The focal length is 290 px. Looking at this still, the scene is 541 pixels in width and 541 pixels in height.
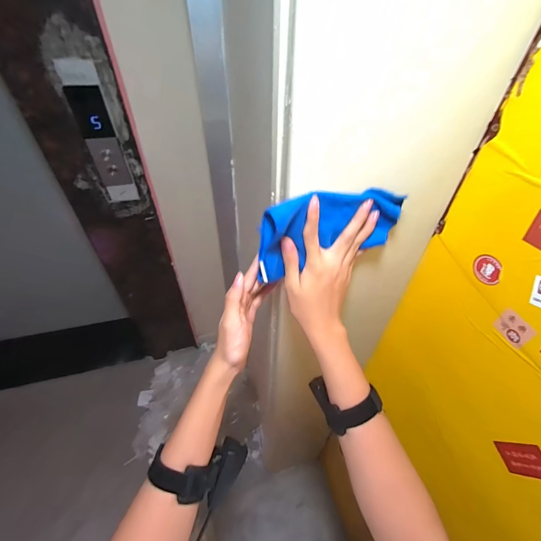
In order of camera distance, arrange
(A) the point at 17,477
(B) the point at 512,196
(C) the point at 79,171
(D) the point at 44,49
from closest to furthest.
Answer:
1. (B) the point at 512,196
2. (D) the point at 44,49
3. (C) the point at 79,171
4. (A) the point at 17,477

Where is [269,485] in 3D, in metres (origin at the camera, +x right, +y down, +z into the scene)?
(0.003, 0.948, 1.330)

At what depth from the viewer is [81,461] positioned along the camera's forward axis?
1.623 meters

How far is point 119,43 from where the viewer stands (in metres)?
1.009

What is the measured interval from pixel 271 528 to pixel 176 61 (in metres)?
1.952

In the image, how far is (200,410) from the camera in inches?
13.39

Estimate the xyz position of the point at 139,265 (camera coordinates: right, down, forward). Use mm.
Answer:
(-566, -26, 1288)

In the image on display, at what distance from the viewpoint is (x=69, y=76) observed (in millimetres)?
747

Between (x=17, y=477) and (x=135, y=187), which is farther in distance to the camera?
(x=17, y=477)

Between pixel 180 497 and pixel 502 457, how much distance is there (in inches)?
16.55

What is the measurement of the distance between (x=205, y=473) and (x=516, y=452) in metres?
0.396

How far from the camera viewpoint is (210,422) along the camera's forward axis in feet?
1.127

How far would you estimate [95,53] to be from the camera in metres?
0.729

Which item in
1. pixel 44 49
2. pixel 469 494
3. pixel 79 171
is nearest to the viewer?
pixel 469 494

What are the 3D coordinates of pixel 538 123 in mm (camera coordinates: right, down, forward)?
(265, -145, 262)

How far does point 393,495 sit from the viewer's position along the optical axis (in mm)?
312

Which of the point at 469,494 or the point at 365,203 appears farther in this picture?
the point at 469,494

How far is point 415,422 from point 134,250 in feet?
3.736

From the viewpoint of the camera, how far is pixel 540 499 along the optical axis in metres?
0.353

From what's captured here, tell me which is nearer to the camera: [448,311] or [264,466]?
[448,311]

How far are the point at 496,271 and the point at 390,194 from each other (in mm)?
164

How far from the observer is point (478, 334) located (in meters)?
0.386

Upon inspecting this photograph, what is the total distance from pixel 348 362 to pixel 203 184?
1.240m
